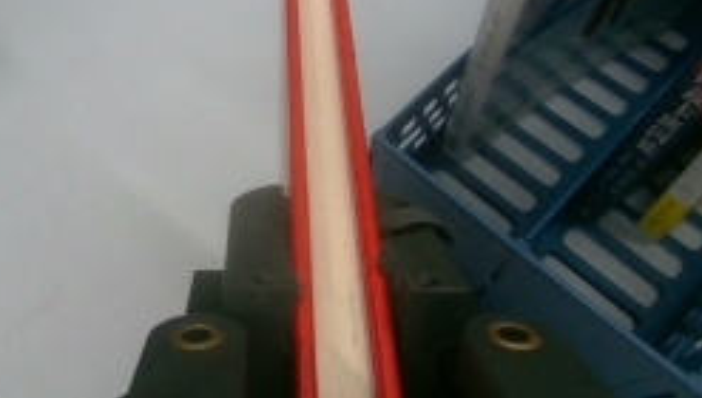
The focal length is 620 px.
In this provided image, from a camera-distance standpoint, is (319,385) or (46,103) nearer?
(319,385)

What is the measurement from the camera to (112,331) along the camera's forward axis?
0.34m

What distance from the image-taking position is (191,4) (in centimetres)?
44.7

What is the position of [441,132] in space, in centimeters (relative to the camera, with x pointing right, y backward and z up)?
(5.5, -39.5, 4.1)

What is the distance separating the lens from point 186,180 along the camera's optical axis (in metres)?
0.39

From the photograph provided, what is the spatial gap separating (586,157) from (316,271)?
35.9 centimetres

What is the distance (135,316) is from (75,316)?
0.118 ft

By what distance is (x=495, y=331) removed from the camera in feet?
0.25

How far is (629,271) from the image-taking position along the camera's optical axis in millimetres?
376

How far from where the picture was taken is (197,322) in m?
0.07

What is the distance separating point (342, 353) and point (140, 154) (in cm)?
34.9

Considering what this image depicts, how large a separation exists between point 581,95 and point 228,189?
23.7cm

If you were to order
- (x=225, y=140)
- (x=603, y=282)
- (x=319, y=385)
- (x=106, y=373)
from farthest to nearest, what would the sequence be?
(x=225, y=140), (x=603, y=282), (x=106, y=373), (x=319, y=385)

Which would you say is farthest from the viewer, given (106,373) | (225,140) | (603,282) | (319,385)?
(225,140)

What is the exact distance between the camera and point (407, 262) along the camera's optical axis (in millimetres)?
84

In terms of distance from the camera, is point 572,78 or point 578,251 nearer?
point 578,251

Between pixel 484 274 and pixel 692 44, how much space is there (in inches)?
9.96

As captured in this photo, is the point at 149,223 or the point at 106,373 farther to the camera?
the point at 149,223

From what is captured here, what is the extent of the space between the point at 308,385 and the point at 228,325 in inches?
0.45

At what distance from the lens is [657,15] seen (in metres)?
0.42

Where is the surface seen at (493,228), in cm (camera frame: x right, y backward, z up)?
(6.1, -28.4, -1.3)

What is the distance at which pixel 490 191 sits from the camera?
1.285 ft

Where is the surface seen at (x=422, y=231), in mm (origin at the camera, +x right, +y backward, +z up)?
(10, -94, -5)
